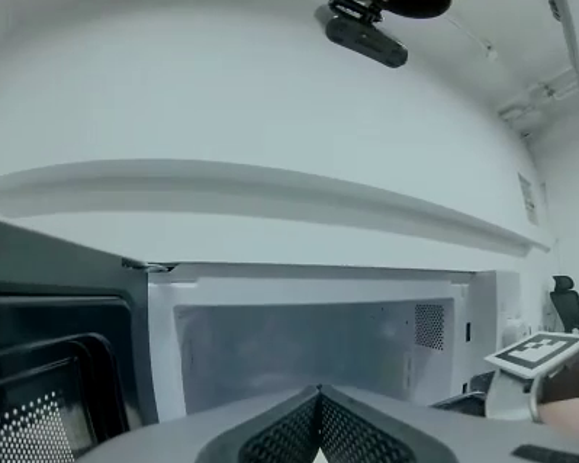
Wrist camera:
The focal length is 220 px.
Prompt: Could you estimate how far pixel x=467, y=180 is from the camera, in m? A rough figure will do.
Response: 1.23 metres

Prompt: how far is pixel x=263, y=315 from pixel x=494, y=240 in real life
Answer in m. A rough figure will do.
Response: 1.97 metres

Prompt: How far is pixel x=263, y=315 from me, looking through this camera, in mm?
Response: 403 millimetres

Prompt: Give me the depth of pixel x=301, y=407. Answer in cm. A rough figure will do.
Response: 7 centimetres

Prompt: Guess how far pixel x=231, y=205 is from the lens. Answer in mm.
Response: 956 millimetres

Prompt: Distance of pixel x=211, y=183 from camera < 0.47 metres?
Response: no

